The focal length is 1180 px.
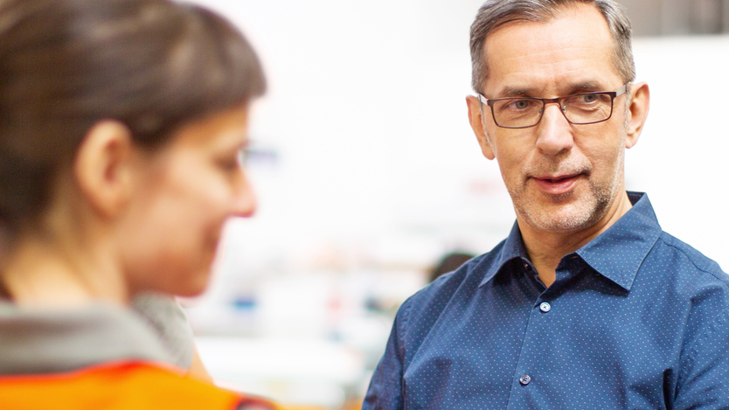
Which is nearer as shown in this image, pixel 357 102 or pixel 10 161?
pixel 10 161

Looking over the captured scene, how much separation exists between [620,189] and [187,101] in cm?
99

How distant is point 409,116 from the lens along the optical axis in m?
6.45

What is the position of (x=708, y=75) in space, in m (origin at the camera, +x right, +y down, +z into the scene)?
(1.50, -0.56, 5.05)

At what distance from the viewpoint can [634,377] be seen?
1430 millimetres

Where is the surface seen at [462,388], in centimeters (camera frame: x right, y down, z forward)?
(13, 24, 155)

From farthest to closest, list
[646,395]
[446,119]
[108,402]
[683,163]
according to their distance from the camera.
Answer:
[446,119] → [683,163] → [646,395] → [108,402]

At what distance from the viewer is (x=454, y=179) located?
19.5ft

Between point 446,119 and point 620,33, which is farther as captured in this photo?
point 446,119

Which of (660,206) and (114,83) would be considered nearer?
(114,83)

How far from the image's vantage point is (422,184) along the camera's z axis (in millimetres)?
6080

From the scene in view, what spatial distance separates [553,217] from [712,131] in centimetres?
370

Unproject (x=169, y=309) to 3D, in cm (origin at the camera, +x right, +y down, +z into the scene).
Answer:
(-22, 12, 134)

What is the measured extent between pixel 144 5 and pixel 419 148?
5.36 m

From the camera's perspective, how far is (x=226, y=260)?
19.1 ft

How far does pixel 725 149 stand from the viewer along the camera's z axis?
4981mm

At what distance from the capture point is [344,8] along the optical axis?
629 cm

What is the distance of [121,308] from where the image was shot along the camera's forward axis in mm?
749

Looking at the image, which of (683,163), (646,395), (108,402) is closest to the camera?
(108,402)

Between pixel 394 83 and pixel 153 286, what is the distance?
19.1 ft

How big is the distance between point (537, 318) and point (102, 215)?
91 centimetres

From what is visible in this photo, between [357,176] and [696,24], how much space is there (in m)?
2.07

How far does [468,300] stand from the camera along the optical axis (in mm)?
1650
